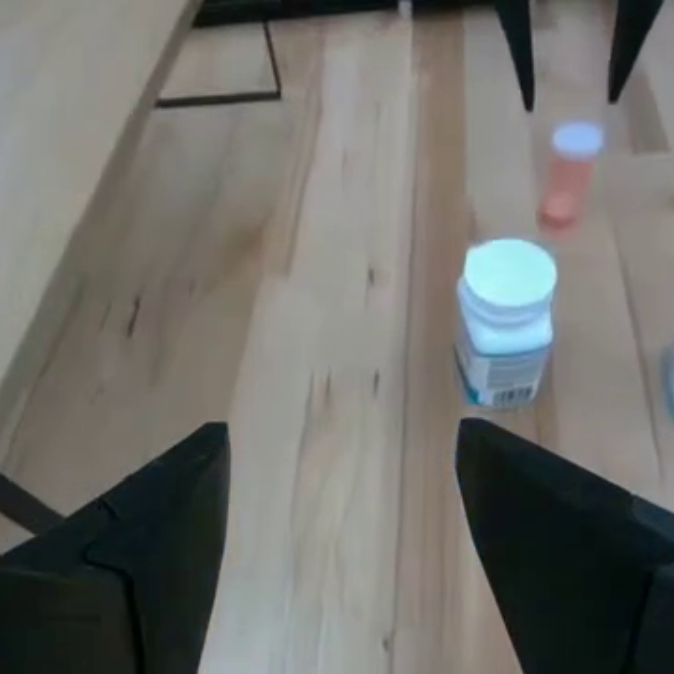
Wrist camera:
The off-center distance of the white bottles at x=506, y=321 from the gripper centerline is 8 centimeters to the right.
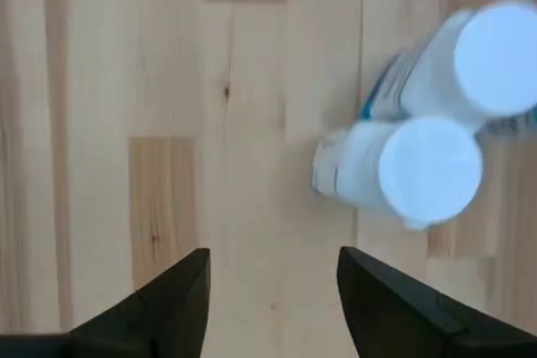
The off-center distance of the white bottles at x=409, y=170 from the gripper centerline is 5 centimeters to the right.
